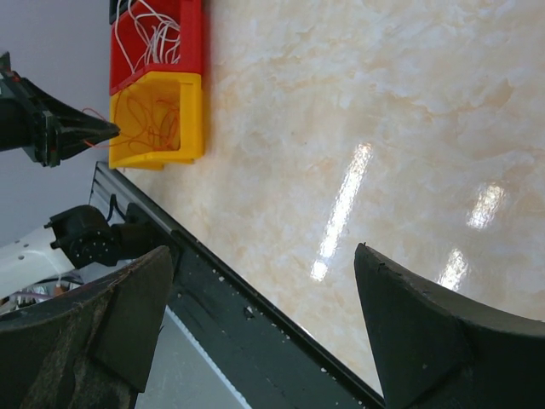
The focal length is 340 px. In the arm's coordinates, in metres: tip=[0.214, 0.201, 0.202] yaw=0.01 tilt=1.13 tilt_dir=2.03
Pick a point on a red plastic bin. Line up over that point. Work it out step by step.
Red plastic bin: pixel (186, 17)
Going straight down, the gripper lands at: (414, 243)
Error right in the picture: about -0.284 m
Error up in the picture: about 0.312 m
Picture right, in the arm's axes = (cos(yaw), sin(yaw)) = (cos(0.01), sin(0.01)) = (1.000, 0.010)
Picture up, in the arm's axes = (-sin(yaw), cos(yaw)) = (-0.010, 1.000)
Move = error right * picture right + error up * picture up = -0.284 * (1.000, 0.010) + 0.312 * (-0.010, 1.000) = (-0.287, 0.309) m
Target = tip + move = (0.214, 0.201) + (-0.287, 0.309) = (-0.073, 0.510) m
Length of the move = sqrt((-0.287)^2 + 0.309^2) = 0.422 m
Lined up before moving (within 0.02 m)? 0.422 >= 0.02, so no
